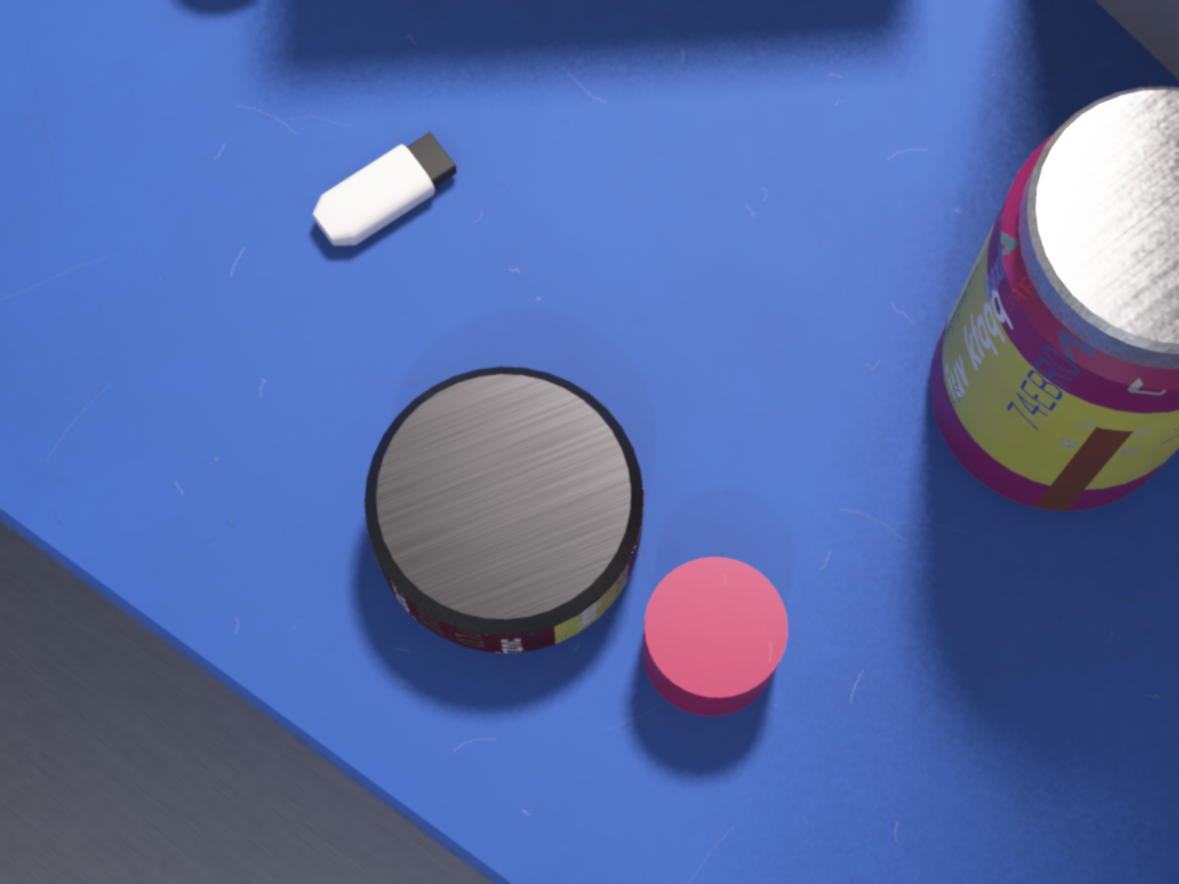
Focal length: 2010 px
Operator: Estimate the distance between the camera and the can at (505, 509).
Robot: 0.606 metres
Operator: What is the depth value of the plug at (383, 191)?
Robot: 0.663 metres
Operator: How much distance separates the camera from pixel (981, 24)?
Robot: 0.695 metres
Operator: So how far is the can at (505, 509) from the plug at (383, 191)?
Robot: 0.125 metres
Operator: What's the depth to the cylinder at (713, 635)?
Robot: 0.597 metres
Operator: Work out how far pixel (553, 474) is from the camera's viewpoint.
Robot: 0.609 metres
